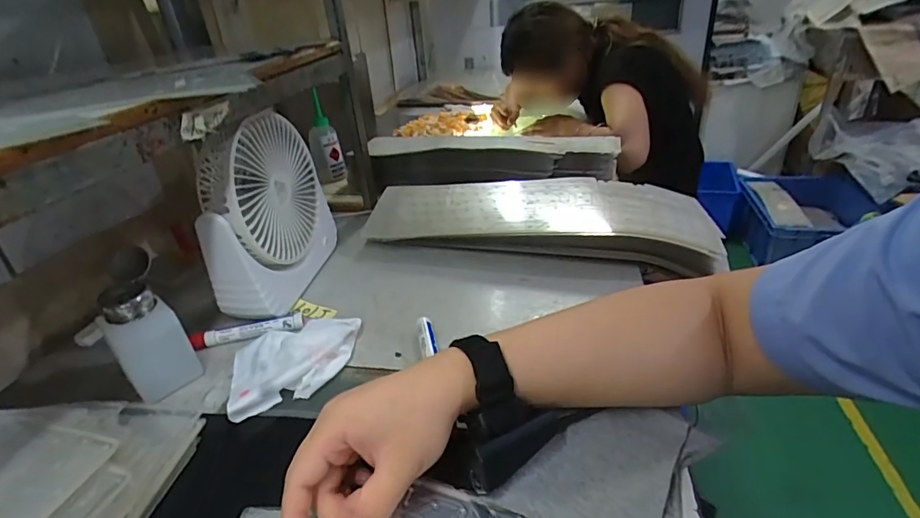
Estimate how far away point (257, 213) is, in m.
0.496
